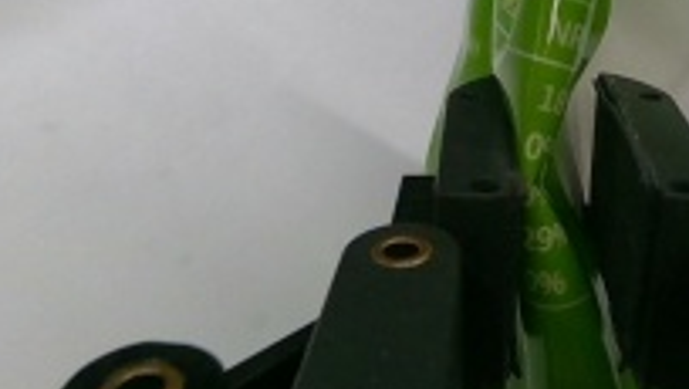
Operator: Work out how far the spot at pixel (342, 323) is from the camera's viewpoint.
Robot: 6.5 centimeters.
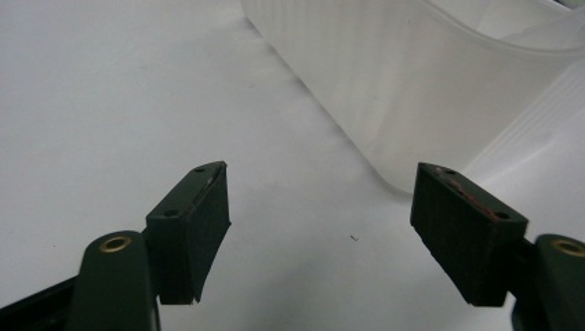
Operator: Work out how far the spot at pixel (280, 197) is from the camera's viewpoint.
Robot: 15.5 centimeters.
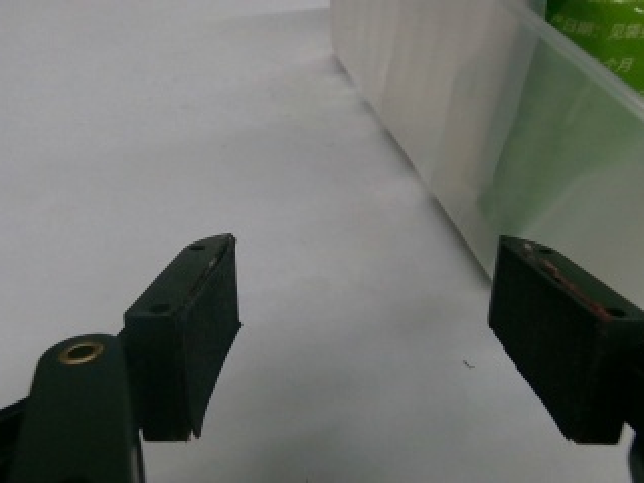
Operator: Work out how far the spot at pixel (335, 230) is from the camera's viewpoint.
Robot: 18.5 centimeters.
